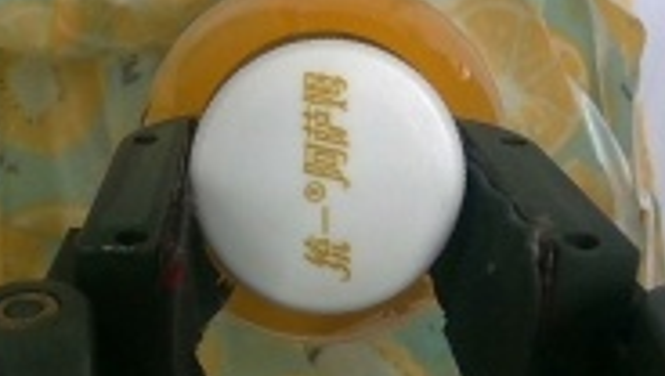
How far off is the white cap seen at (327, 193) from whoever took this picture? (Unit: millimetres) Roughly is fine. 91
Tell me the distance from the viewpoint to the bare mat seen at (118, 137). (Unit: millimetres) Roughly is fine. no bare mat visible
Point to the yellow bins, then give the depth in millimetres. not in view
